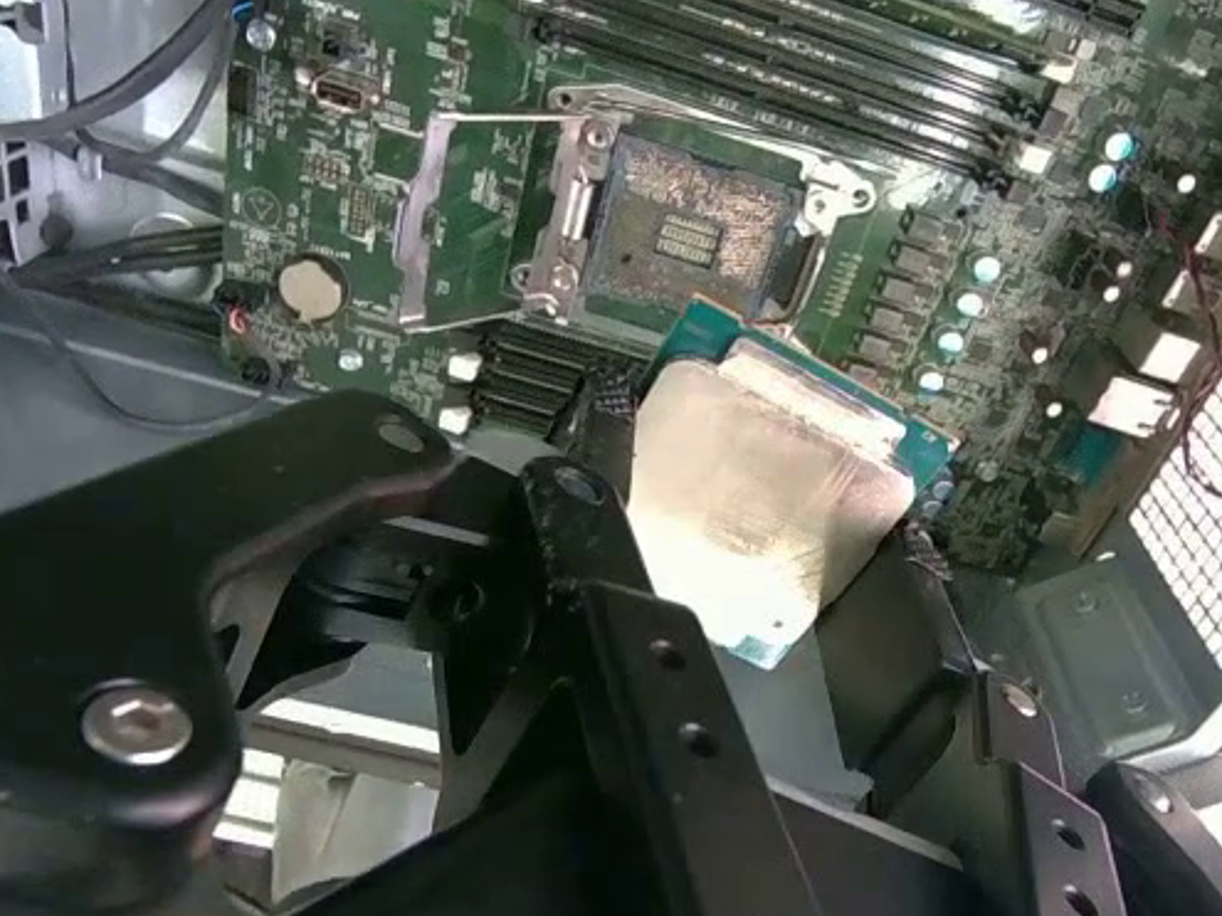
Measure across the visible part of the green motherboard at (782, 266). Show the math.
Real size ≈ 30.0 cm
Endpoints: (228, 266), (1159, 266)
Apparent size = 1159 − 228 = 931 px
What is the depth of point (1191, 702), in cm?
26.5
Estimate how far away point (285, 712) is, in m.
0.228
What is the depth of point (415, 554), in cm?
10.1
